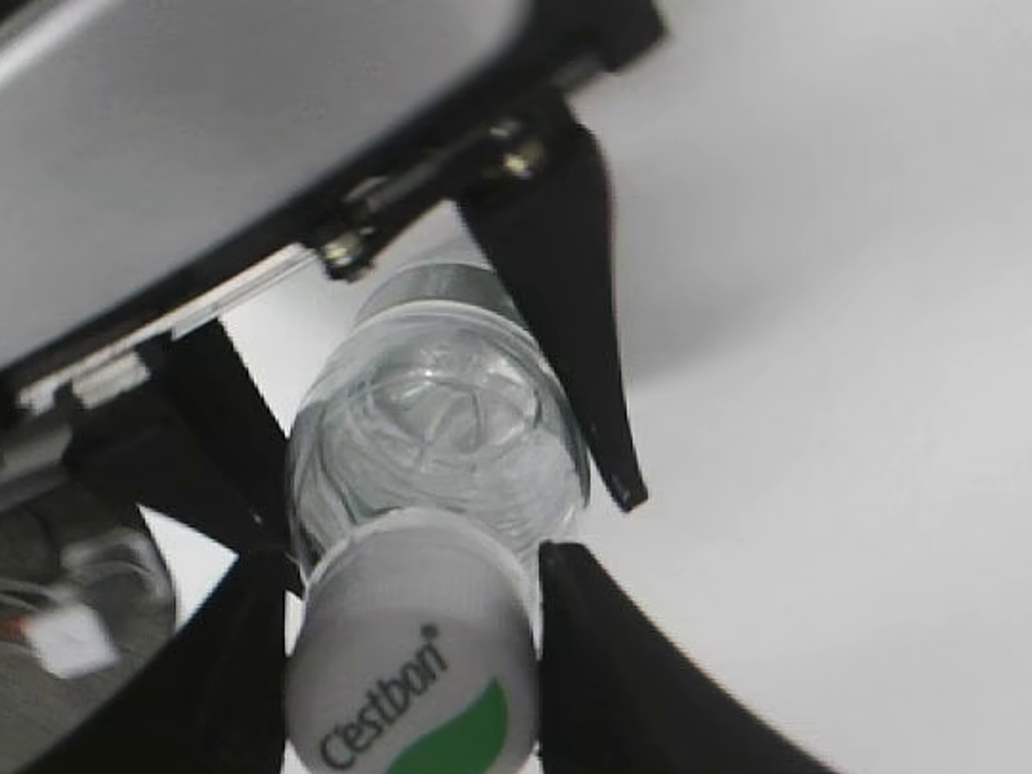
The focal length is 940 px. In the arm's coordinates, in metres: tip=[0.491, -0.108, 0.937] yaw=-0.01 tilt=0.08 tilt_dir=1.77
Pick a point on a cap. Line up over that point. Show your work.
Cap: pixel (415, 692)
Going straight down, the gripper lands at: (416, 620)
Gap right in the image ≈ 0.000 m
Gap up in the image ≈ 0.001 m
Image right, in the arm's axes = (cos(yaw), sin(yaw)) = (cos(-0.01), sin(-0.01)) = (1.000, -0.010)
Image up, in the arm's axes = (-sin(yaw), cos(yaw)) = (0.010, 1.000)
Move = gap right · image right + gap up · image up = 0.000 · (1.000, -0.010) + 0.001 · (0.010, 1.000) = (0.000, 0.001) m
New position = tip + move = (0.491, -0.108) + (0.000, 0.001) = (0.491, -0.107) m
Length of the move = √(0.000² + 0.001²) = 0.001 m
Lined up to begin with (within 0.02 m)? 0.001 < 0.02, so yes
